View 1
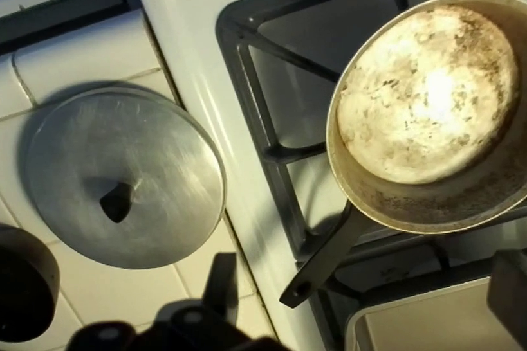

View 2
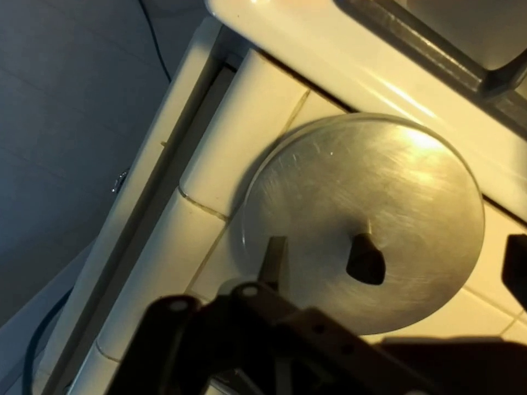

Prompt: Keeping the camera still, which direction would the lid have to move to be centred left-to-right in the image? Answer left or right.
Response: left

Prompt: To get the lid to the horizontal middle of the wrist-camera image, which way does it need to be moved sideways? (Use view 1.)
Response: right

